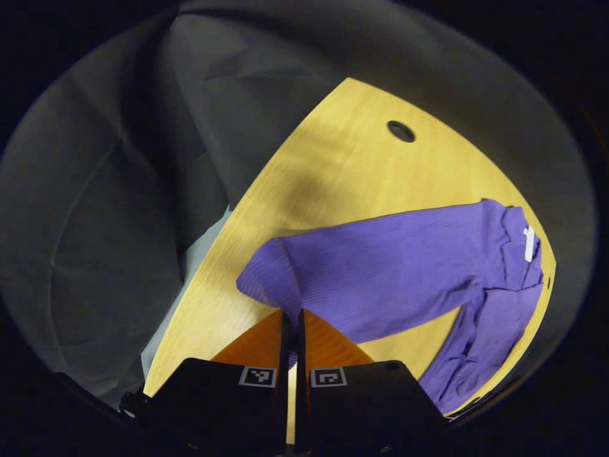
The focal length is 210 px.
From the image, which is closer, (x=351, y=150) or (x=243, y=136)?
(x=351, y=150)

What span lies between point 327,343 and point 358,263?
0.393ft

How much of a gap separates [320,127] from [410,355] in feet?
1.21

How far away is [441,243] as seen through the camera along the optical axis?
0.22 metres

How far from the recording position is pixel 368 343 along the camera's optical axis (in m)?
0.18

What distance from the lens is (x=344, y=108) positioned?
28.4cm

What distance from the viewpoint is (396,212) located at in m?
0.23

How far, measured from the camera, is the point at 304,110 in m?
0.47

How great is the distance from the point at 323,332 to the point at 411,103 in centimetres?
50.7

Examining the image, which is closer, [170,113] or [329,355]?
[329,355]

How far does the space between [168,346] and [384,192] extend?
1.096 feet

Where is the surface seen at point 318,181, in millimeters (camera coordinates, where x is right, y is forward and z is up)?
(16, 232, 63)

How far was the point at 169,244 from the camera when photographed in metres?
0.53

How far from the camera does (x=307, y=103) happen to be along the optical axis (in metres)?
0.45

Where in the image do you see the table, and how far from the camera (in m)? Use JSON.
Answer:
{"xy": [342, 165], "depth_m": 0.243}

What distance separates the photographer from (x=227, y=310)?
0.18 metres

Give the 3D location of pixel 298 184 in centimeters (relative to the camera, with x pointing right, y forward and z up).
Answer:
(-0.7, 22.7, 5.7)

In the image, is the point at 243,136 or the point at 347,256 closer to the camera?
the point at 347,256
